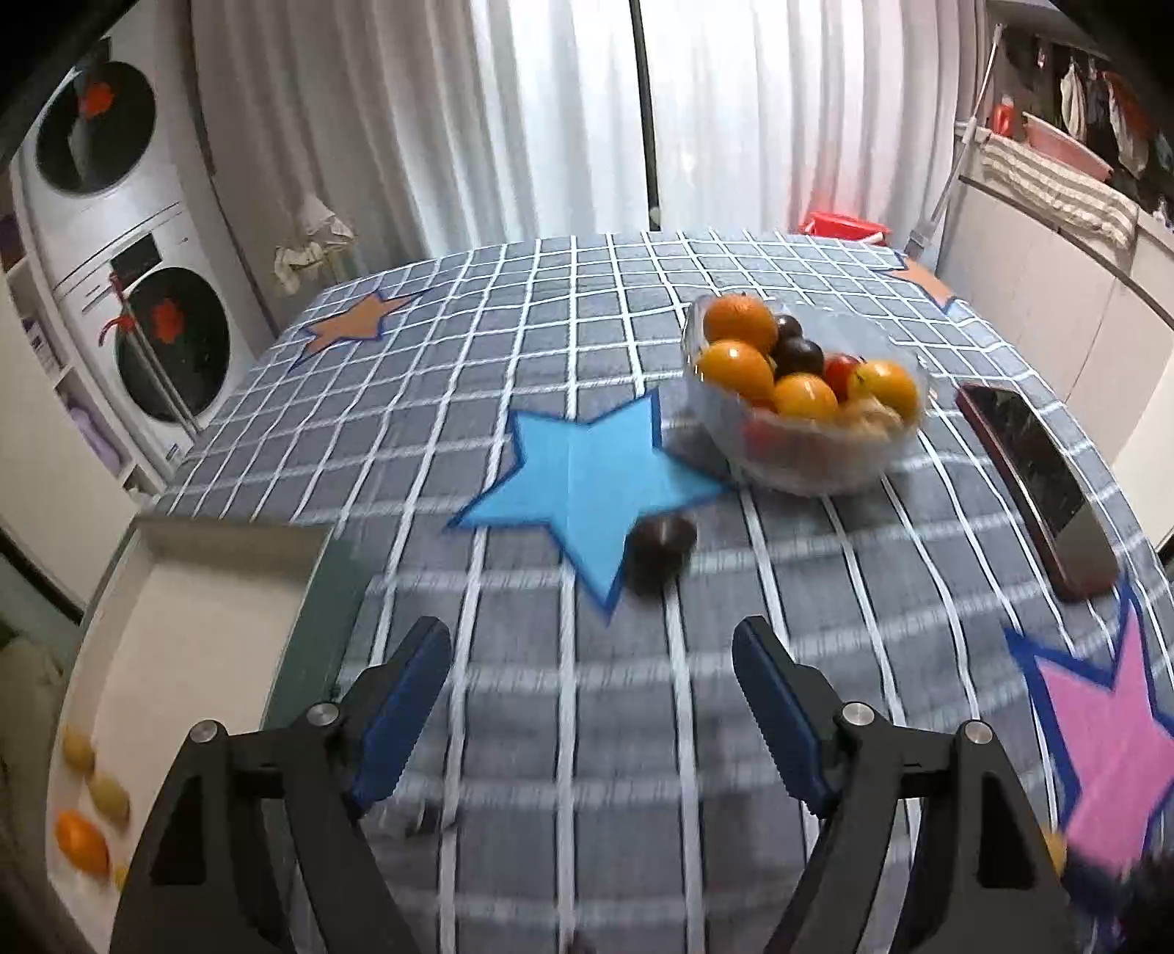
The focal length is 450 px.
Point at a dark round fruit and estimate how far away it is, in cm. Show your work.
Pixel: (658, 544)
Edges: (634, 589), (674, 514)
Size in the image = sqrt((674 - 634)^2 + (589 - 514)^2) = 85 px
Actual size ≈ 3.3 cm
Distance = focal length * actual size / size in the image = 450 * 3.3 / 85 = 17.5 cm
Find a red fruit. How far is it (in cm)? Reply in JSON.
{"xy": [837, 365], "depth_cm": 18.9}
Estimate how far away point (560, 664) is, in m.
0.154
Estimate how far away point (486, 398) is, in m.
0.262
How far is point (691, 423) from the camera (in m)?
0.229
